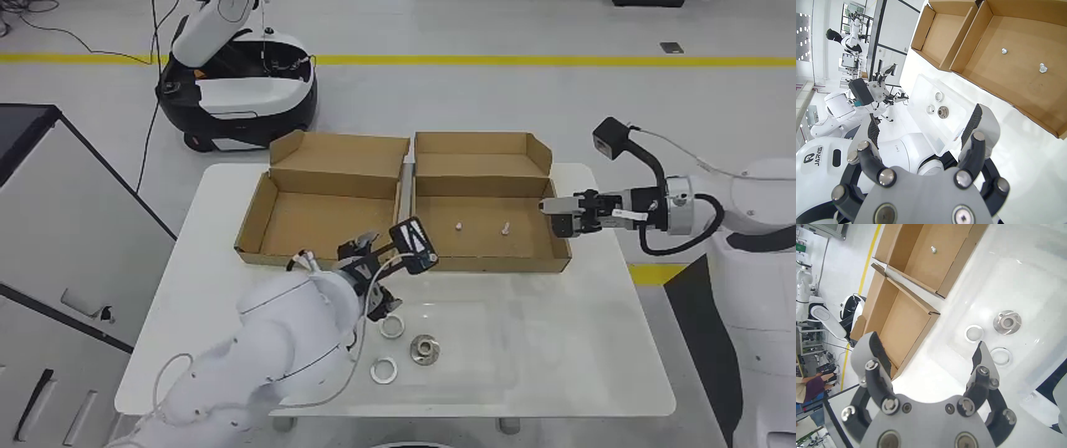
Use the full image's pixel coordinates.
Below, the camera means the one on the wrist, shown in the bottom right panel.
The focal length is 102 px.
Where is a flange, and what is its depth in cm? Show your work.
Pixel: (1007, 322)
Edge pixels: (1007, 310), (1007, 334)
Apparent span = 334 - 310 = 24 px
Physical span ~ 5.6 cm
Depth = focal length * physical span / apparent span = 102 * 5.6 / 24 = 23.8 cm
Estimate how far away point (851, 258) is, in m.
1.774
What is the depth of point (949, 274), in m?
0.236
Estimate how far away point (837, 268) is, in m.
2.051
